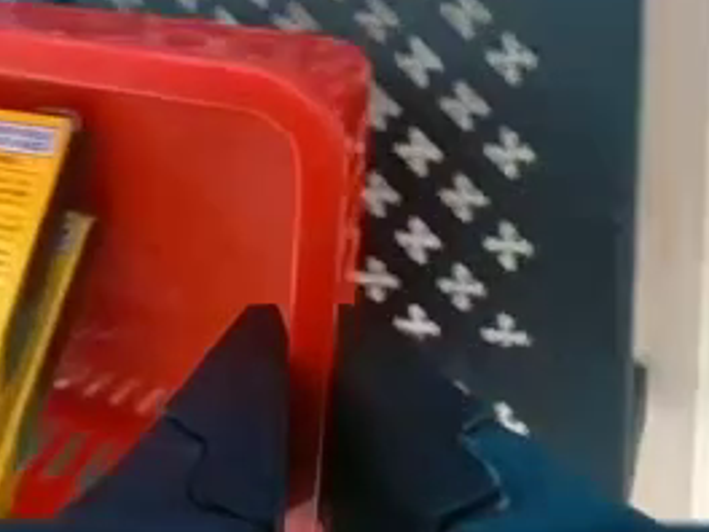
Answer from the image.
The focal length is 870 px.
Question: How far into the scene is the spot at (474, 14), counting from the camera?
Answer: 150 mm

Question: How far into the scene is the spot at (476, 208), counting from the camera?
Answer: 155 mm

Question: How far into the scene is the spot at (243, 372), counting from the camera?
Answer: 85 mm

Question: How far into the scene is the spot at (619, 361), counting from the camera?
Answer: 153 mm

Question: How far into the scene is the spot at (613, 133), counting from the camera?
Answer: 146 mm

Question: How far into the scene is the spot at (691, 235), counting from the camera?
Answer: 292 mm

